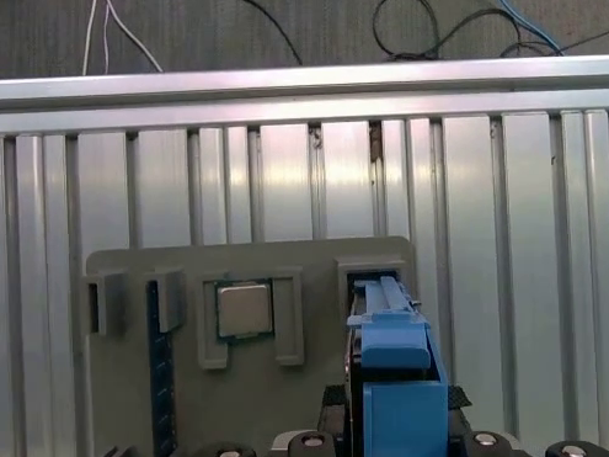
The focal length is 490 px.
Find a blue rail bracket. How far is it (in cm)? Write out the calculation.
Position in the image: (401, 392)
Edge pixels: (352, 387), (446, 381)
Size in the image = √((446 − 352)² + (387 − 381)²) = 94 px
Physical size ≈ 2.4 cm
Depth = focal length × physical size ÷ size in the image = 490 × 2.4 ÷ 94 = 12.5 cm
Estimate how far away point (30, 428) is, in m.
0.313
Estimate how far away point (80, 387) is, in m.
0.315
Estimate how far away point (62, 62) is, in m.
1.166
